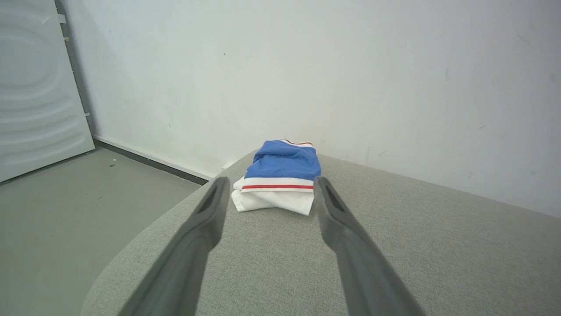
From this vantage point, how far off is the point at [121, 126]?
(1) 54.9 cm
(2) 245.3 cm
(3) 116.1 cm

3

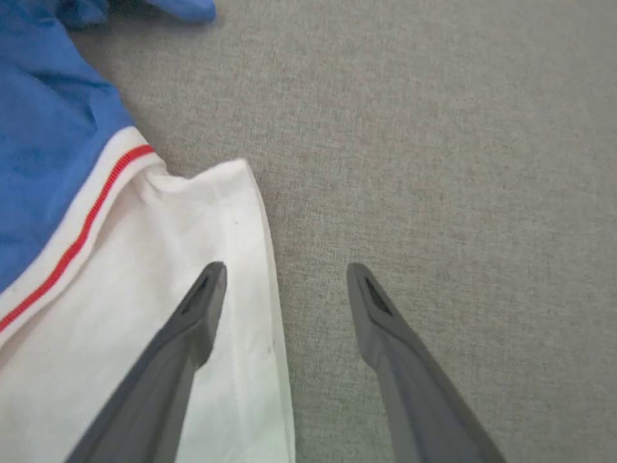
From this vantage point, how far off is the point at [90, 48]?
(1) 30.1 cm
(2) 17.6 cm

2

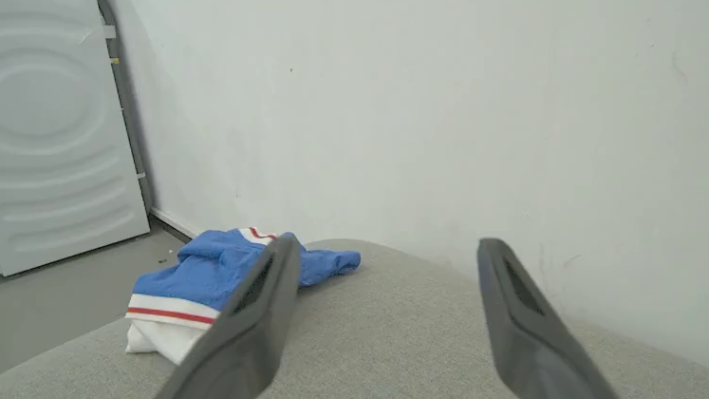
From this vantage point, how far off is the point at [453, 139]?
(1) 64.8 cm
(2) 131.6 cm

1

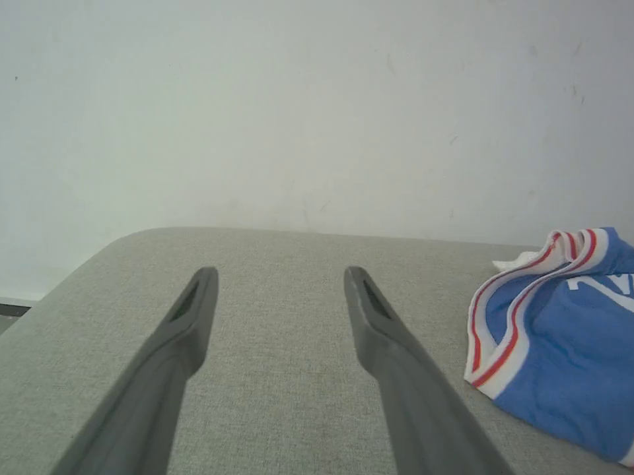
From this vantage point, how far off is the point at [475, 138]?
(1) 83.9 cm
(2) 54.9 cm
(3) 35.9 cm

2

